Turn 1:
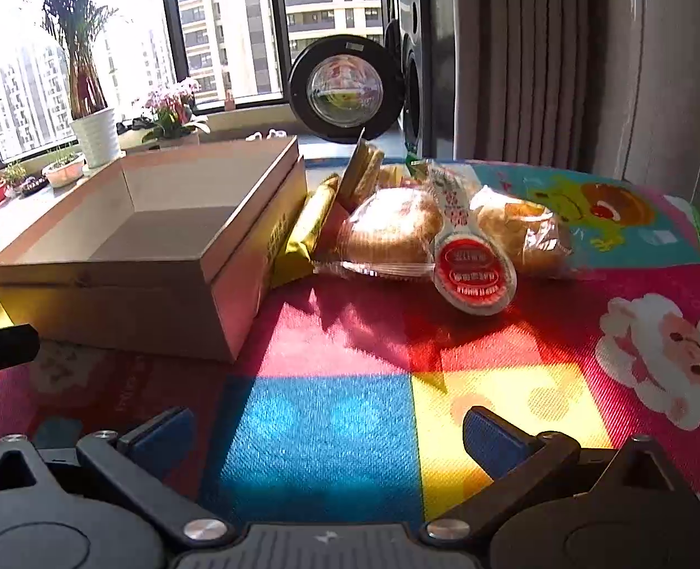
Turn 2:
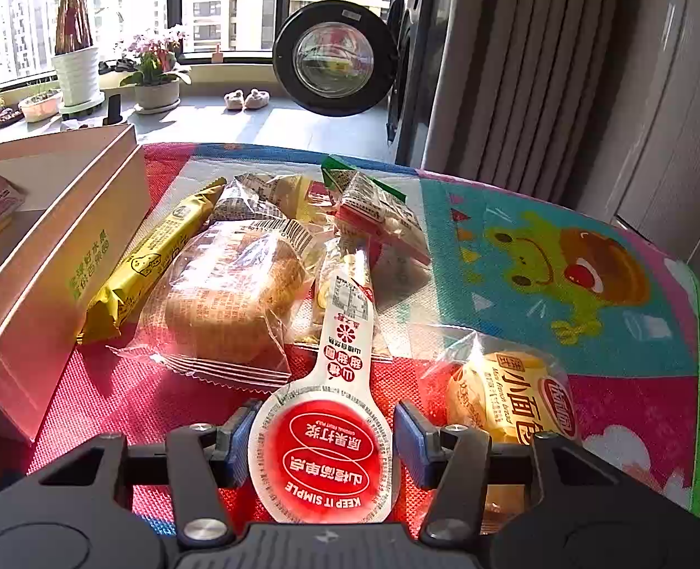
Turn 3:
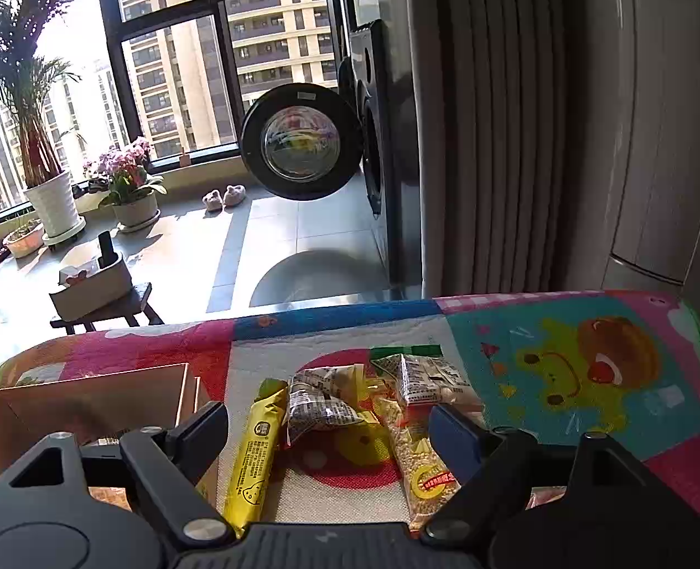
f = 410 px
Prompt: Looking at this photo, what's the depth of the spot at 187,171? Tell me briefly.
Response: Roughly 232.5 centimeters from the viewpoint.

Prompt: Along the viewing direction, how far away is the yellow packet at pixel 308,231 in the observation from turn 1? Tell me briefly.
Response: 27.6 centimeters or so.

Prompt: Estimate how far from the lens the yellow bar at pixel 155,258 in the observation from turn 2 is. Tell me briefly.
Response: Somewhere near 20.4 centimeters.

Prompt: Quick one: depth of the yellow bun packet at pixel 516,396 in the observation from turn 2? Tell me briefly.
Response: Roughly 13.9 centimeters from the viewpoint.

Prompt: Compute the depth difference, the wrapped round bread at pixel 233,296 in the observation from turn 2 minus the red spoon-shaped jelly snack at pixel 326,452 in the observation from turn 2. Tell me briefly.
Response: The gap is 4.0 centimeters.

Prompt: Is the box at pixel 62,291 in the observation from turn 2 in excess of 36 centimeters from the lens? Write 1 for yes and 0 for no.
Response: 0

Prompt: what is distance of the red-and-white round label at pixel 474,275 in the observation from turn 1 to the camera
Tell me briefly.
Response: 23.8 centimeters.

